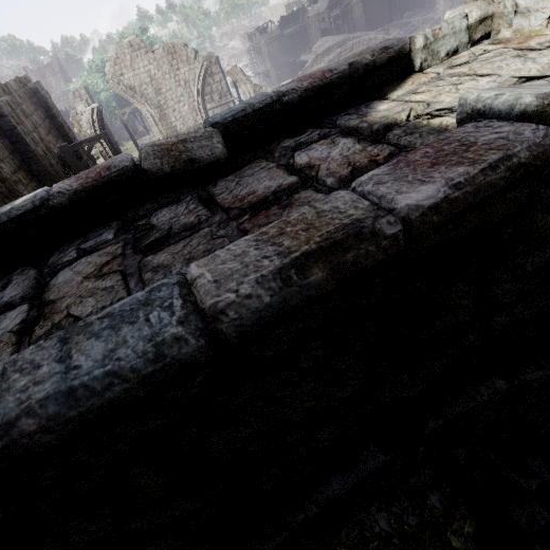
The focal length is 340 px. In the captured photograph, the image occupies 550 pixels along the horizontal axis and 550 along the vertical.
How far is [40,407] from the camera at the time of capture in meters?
0.74

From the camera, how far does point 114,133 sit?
60827mm

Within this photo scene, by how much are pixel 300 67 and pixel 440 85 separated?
78124mm

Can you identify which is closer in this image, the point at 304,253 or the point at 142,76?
the point at 304,253

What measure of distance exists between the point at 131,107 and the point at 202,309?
101 ft

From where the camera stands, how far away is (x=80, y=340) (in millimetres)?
869

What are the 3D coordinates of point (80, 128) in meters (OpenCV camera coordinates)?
(-15.44, -11.76, 26.84)

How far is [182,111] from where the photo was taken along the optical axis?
19928 millimetres

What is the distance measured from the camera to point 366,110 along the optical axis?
7.60ft

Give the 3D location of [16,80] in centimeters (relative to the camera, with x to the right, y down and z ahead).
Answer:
(-969, -732, 1261)

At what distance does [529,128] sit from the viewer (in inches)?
38.4

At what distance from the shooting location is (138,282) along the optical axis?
152cm

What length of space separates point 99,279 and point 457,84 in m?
2.48

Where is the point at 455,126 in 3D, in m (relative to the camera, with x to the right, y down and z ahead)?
(0.95, -0.78, 1.72)

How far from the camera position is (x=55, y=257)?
6.63 ft

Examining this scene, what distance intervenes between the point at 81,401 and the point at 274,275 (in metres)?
0.50

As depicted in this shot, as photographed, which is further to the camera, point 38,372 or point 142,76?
point 142,76

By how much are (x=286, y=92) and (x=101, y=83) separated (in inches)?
1806

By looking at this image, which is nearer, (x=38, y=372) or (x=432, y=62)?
(x=38, y=372)

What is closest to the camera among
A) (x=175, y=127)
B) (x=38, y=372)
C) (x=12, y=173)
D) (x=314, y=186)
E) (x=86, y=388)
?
(x=86, y=388)

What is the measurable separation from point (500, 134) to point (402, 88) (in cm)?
176

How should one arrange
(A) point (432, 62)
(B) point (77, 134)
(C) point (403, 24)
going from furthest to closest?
(C) point (403, 24) → (B) point (77, 134) → (A) point (432, 62)

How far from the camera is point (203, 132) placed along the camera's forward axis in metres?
2.25
